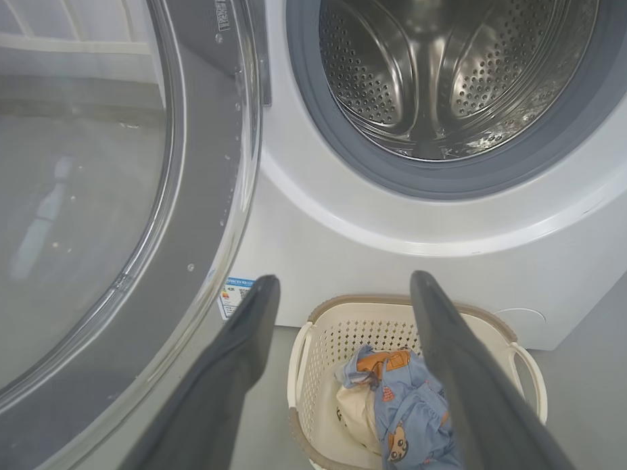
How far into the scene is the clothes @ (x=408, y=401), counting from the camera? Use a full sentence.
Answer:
Along the camera's viewing axis, the clothes @ (x=408, y=401) is 403 millimeters out.
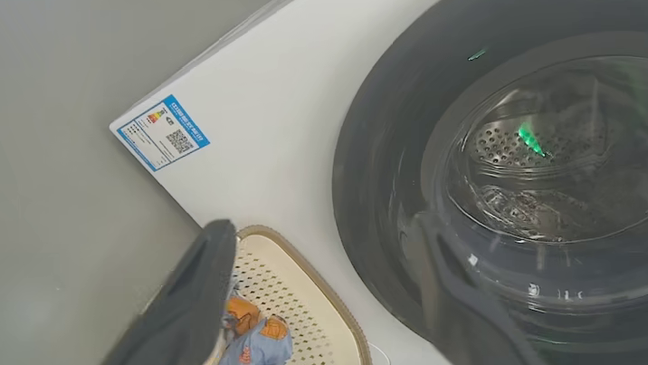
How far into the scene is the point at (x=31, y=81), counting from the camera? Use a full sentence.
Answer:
Along the camera's viewing axis, the point at (x=31, y=81) is 473 millimeters out.
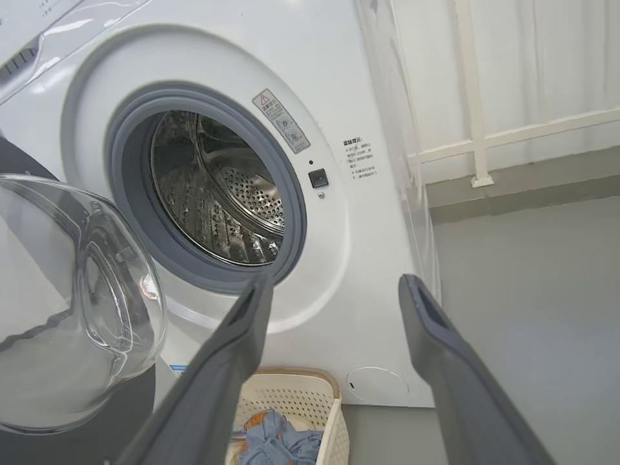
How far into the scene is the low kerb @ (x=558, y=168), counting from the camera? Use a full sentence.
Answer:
Along the camera's viewing axis, the low kerb @ (x=558, y=168) is 1024 millimeters out.
